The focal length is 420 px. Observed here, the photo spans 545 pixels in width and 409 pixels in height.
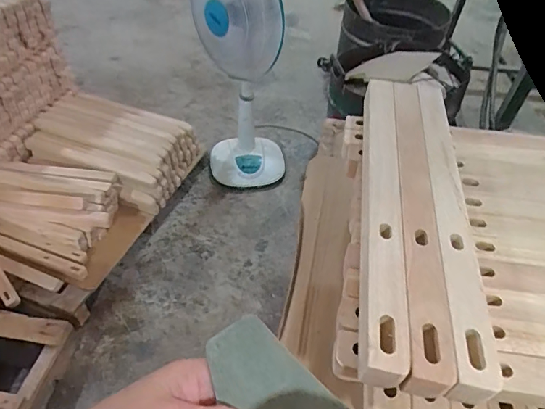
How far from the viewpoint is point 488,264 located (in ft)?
1.42

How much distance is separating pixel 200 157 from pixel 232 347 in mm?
1542

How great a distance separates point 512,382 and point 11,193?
1.47 m

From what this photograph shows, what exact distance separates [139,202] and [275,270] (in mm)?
558

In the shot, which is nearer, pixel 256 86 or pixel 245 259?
pixel 245 259

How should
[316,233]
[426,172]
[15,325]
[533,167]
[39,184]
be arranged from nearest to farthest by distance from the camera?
1. [426,172]
2. [533,167]
3. [316,233]
4. [15,325]
5. [39,184]

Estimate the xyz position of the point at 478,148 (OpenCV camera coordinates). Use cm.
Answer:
(27.4, -7.5, 55.8)

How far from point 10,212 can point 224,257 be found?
727 millimetres

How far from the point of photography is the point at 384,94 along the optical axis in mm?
588

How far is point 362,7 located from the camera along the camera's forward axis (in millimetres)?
2228

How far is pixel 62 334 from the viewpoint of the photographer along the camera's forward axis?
49.19 inches

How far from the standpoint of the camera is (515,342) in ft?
1.23

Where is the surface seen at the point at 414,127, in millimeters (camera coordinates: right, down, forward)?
(177, -95, 520)

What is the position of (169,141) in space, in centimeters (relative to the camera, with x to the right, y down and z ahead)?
(-37.9, -23.4, 154.8)

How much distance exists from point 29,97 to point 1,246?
1.685ft

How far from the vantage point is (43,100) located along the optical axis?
5.034ft

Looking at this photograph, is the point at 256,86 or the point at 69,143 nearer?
the point at 69,143

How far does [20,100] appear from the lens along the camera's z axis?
1441 mm

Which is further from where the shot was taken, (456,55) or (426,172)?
(456,55)

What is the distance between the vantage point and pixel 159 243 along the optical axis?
158.7 cm

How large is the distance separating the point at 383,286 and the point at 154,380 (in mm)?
217

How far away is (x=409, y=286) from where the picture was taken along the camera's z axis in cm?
36.6

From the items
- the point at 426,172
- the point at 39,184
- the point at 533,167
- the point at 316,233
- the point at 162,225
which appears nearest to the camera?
the point at 426,172
